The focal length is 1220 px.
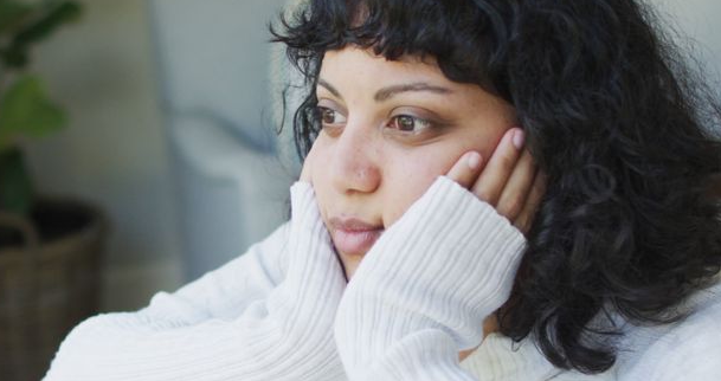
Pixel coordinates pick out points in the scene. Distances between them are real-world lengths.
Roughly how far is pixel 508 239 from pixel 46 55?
222 cm

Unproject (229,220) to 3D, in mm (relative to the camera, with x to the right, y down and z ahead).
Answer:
(-252, 58, 2340)

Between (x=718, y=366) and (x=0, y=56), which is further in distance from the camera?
(x=0, y=56)

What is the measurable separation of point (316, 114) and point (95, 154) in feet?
6.45

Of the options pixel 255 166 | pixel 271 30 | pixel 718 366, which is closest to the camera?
pixel 718 366

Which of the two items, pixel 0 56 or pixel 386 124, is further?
pixel 0 56

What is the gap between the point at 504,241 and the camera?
2.90 ft

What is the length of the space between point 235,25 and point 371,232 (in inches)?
73.2

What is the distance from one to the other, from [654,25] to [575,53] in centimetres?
14

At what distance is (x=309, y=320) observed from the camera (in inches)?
37.3

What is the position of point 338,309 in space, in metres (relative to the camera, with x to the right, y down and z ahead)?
(-0.02, 0.09, 0.91)

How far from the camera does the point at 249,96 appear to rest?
2736 millimetres

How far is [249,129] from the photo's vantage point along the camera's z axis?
2701mm

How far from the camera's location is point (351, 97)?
94 centimetres

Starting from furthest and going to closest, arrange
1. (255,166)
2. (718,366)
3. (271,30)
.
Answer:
(255,166) > (271,30) > (718,366)

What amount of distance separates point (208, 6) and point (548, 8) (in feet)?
6.27

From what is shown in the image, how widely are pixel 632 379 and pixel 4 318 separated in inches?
71.7

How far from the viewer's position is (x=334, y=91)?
0.96 metres

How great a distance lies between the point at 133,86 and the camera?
3.03 meters

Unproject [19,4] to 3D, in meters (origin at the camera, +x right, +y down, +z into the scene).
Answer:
(-0.68, -0.37, 2.44)

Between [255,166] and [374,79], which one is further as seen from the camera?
[255,166]

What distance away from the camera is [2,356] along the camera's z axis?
8.27 ft

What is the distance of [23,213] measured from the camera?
2.56 metres
